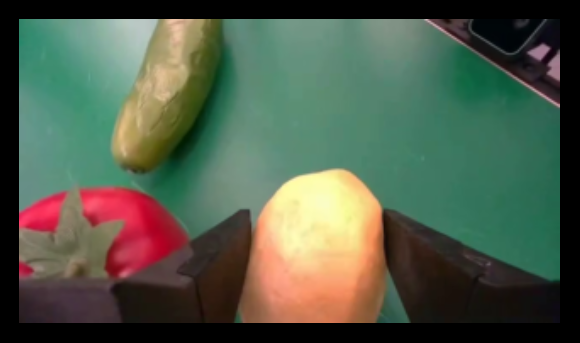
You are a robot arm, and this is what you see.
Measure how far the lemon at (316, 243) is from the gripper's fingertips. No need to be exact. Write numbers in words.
Twenty-two millimetres

